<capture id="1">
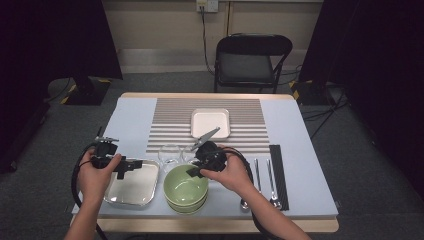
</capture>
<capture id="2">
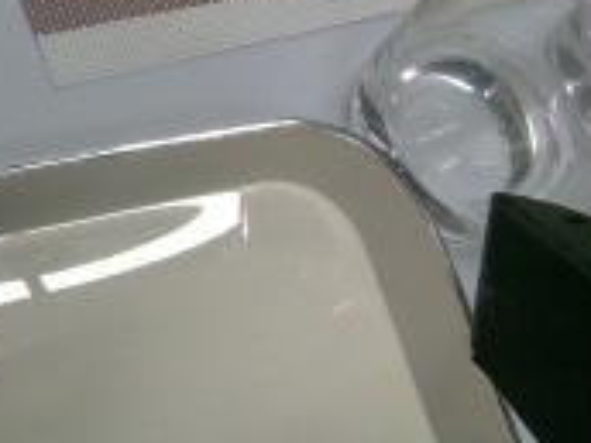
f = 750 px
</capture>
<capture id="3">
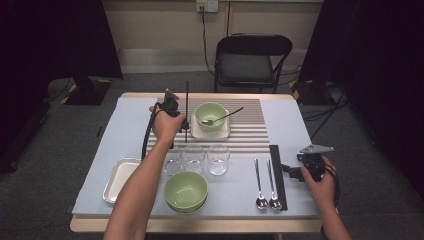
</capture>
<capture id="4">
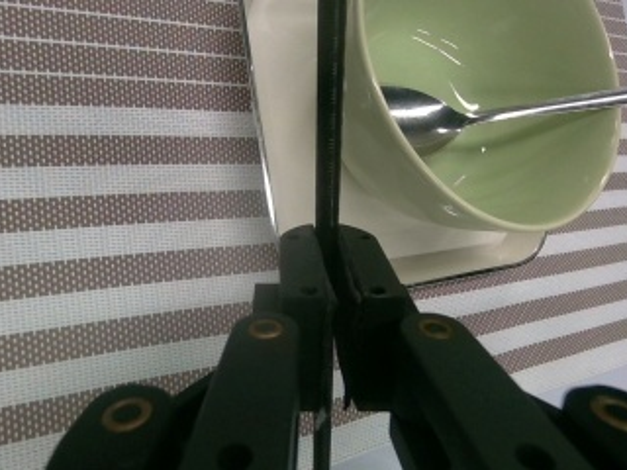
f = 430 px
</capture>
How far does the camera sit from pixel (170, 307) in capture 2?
Around 169 millimetres
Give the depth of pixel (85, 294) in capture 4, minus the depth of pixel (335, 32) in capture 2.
-76 millimetres
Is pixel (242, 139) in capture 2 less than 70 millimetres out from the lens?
Nope
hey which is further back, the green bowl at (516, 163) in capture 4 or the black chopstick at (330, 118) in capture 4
The green bowl
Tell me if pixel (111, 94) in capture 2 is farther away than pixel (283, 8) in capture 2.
Nope
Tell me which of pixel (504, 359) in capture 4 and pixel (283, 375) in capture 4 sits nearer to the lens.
Pixel (283, 375) in capture 4
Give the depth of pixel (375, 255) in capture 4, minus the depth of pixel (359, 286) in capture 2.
-93 millimetres
